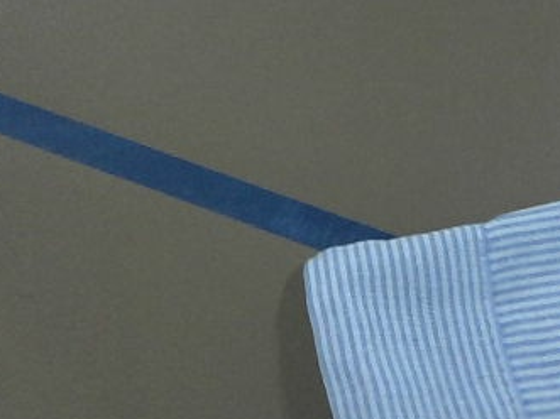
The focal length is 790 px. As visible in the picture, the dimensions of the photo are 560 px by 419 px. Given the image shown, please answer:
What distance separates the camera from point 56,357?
0.191 meters

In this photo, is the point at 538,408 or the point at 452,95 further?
the point at 452,95

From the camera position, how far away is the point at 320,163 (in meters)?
0.200

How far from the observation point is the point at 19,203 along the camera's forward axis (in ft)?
0.660

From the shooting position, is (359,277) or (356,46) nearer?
(359,277)

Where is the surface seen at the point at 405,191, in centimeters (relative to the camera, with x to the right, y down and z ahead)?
(3.1, -0.4, 19.7)

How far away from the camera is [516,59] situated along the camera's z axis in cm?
20.4

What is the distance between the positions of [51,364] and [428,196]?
99 millimetres

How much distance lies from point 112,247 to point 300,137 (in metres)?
0.054

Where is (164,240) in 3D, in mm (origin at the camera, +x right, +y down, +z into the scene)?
(-28, 8, 197)

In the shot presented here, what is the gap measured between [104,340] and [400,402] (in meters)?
0.070

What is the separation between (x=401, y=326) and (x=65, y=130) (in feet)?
0.324

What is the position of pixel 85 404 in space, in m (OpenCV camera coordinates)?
(-0.045, 0.045, 0.188)

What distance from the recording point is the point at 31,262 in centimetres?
19.7

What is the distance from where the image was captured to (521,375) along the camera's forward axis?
181mm

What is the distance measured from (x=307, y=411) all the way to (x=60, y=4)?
126mm

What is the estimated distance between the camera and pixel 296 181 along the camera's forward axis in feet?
0.653

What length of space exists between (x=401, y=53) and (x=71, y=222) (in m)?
0.096

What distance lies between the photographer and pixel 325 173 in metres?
0.199

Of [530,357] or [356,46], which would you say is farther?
[356,46]

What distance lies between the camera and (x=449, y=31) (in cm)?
20.7
